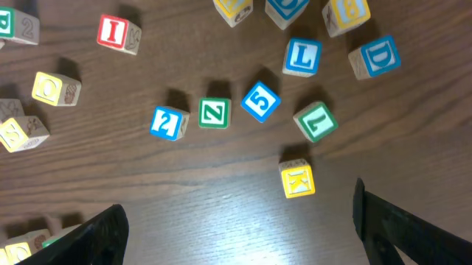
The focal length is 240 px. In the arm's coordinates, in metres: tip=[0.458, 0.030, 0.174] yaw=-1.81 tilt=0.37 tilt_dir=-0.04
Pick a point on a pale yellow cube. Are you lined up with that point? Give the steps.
Pale yellow cube: at (23, 131)
Going straight down, the gripper lands at: (246, 151)
Gap right in the picture ~ -0.244 m
Gap up in the picture ~ 0.022 m
Picture right, in the arm's axes = (cos(yaw), sin(yaw)) = (cos(-1.81), sin(-1.81)) = (-0.237, -0.972)
Picture up, in the arm's axes = (-sin(yaw), cos(yaw)) = (0.972, -0.237)
Move = gap right * picture right + gap up * picture up = -0.244 * (-0.237, -0.972) + 0.022 * (0.972, -0.237) = (0.079, 0.232) m
New position = tip + move = (0.458, 0.030) + (0.079, 0.232) = (0.537, 0.262) m
Length of the move = sqrt(0.079**2 + 0.232**2) = 0.245 m
Lined up (within 0.02 m)? 0.245 >= 0.02, so no
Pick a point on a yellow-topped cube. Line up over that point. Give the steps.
Yellow-topped cube: at (296, 168)
Going straight down, the gripper lands at: (246, 151)
Gap right in the picture ~ 0.052 m
Gap up in the picture ~ -0.013 m
Picture right, in the arm's axes = (cos(yaw), sin(yaw)) = (cos(-1.81), sin(-1.81)) = (-0.237, -0.972)
Picture up, in the arm's axes = (-sin(yaw), cos(yaw)) = (0.972, -0.237)
Move = gap right * picture right + gap up * picture up = 0.052 * (-0.237, -0.972) + (-0.013) * (0.972, -0.237) = (-0.025, -0.047) m
New position = tip + move = (0.458, 0.030) + (-0.025, -0.047) = (0.433, -0.017) m
Length of the move = sqrt((-0.025)**2 + (-0.047)**2) = 0.053 m
Lined up before moving (within 0.02 m)? 0.053 >= 0.02, so no
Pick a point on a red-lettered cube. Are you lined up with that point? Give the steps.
Red-lettered cube: at (119, 37)
Going straight down, the gripper lands at: (246, 151)
Gap right in the picture ~ -0.129 m
Gap up in the picture ~ 0.120 m
Picture right, in the arm's axes = (cos(yaw), sin(yaw)) = (cos(-1.81), sin(-1.81)) = (-0.237, -0.972)
Picture up, in the arm's axes = (-sin(yaw), cos(yaw)) = (0.972, -0.237)
Move = gap right * picture right + gap up * picture up = -0.129 * (-0.237, -0.972) + 0.120 * (0.972, -0.237) = (0.147, 0.097) m
New position = tip + move = (0.458, 0.030) + (0.147, 0.097) = (0.605, 0.127) m
Length of the move = sqrt(0.147**2 + 0.097**2) = 0.176 m
Lined up (within 0.02 m)? 0.176 >= 0.02, so no
